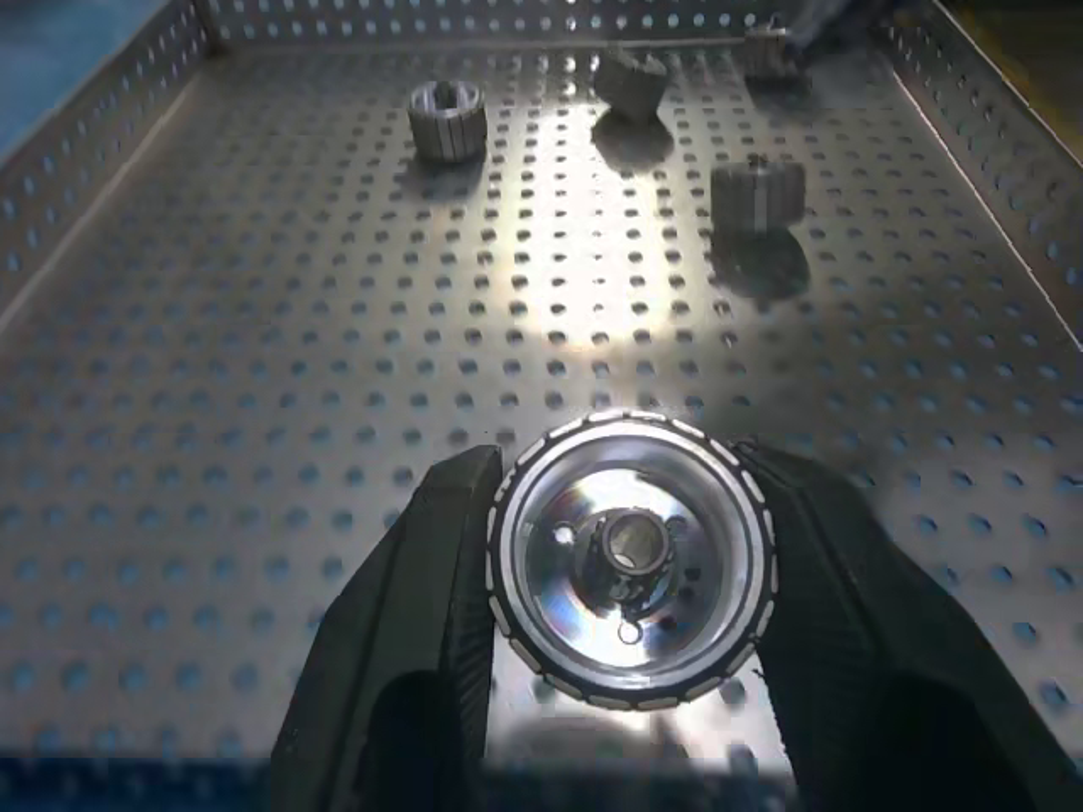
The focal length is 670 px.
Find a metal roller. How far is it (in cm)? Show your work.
Position in the image: (449, 126)
Edges: (445, 82), (450, 161)
Span in the image = sqrt((450 - 445)**2 + (161 - 82)**2) = 79 px
Actual span ~ 3.7 cm
Depth = focal length * actual span / span in the image = 670 * 3.7 / 79 = 31.4 cm
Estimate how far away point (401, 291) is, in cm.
25.5
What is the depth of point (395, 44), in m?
0.391
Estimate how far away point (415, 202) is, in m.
0.293
